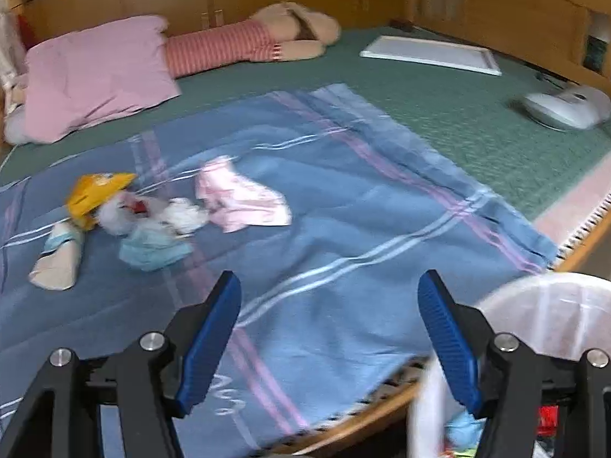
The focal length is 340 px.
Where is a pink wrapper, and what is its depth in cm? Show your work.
Position in the image: (241, 202)
Opposite edges: (222, 229), (255, 182)
Size in the image = √((255 − 222)² + (229 − 182)²) = 57 px
Real size ≈ 7.4 cm
Distance = focal length × real size ÷ size in the image = 340 × 7.4 ÷ 57 = 44.1 cm
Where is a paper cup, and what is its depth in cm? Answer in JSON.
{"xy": [58, 259], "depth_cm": 32.5}
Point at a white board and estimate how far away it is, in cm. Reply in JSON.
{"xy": [432, 57], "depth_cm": 111.6}
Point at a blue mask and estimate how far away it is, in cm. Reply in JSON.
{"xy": [151, 251], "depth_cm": 35.8}
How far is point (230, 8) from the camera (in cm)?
128.8
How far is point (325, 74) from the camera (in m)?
0.96
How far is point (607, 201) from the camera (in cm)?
47.3
